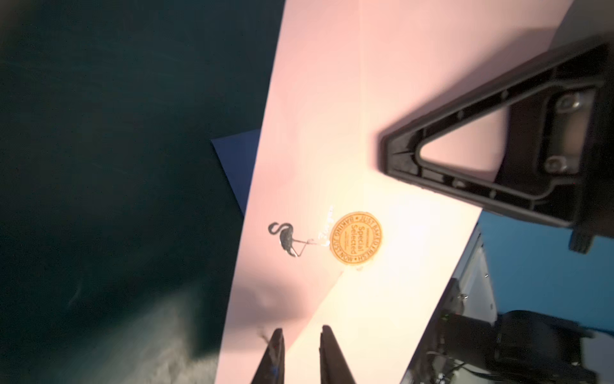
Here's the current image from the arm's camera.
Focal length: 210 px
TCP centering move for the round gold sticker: right: 2.6 centimetres, up: 3.3 centimetres
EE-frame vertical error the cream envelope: up: 9.8 centimetres
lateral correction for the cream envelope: right
